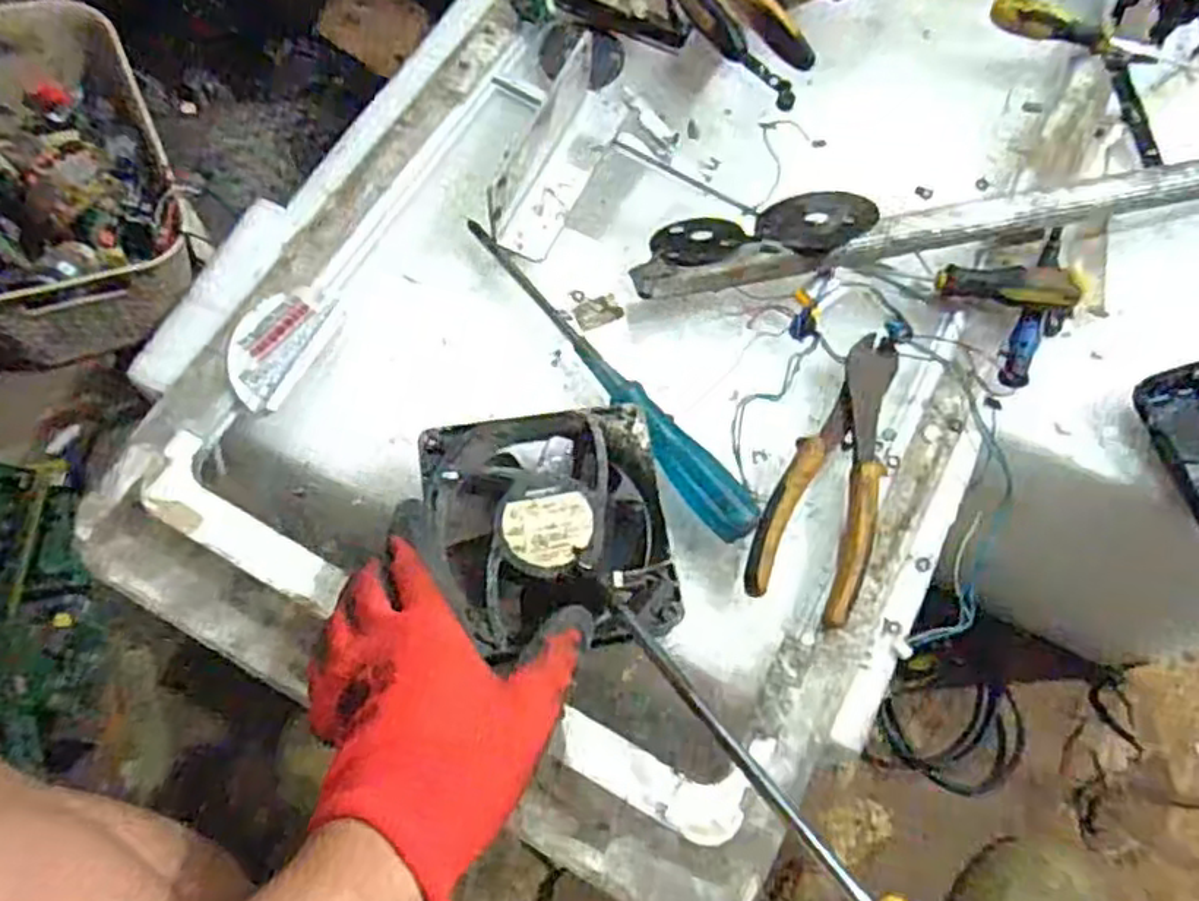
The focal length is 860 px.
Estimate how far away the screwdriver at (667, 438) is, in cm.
49.2
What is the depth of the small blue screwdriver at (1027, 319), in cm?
54.7
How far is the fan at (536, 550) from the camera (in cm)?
44.2
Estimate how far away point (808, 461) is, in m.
0.473
